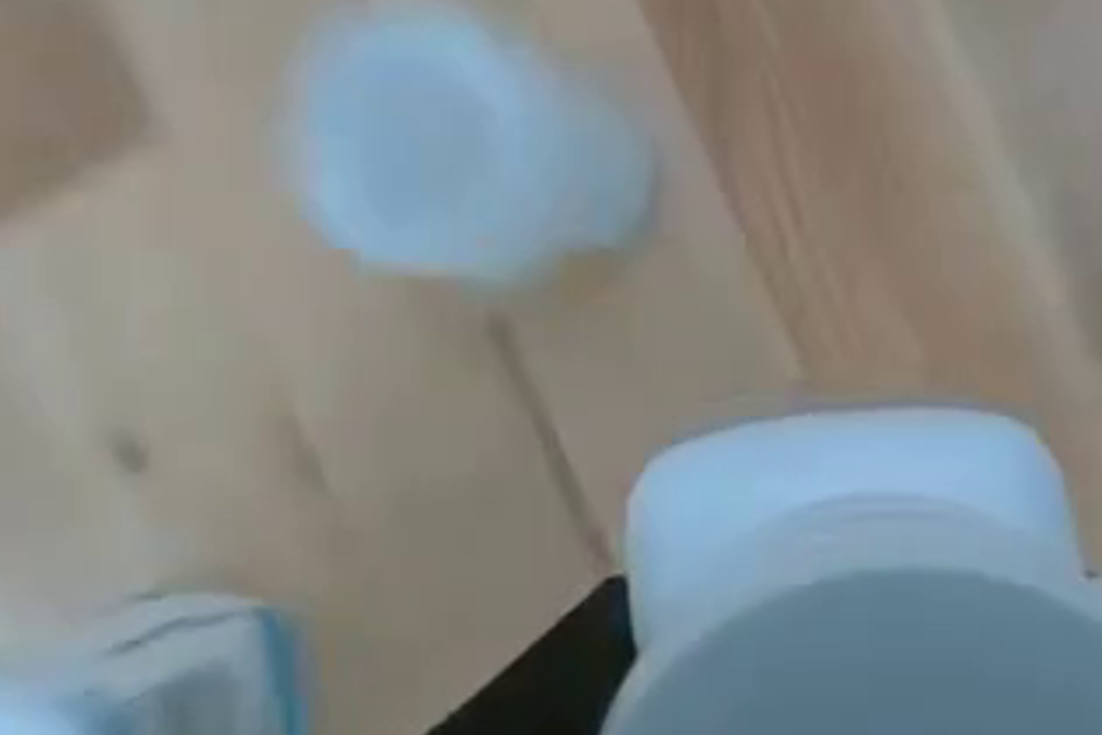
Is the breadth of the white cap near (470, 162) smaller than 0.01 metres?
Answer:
no
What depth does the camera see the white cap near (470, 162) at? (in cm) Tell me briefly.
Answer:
The camera is separated from the white cap near (470, 162) by 13.8 centimetres.
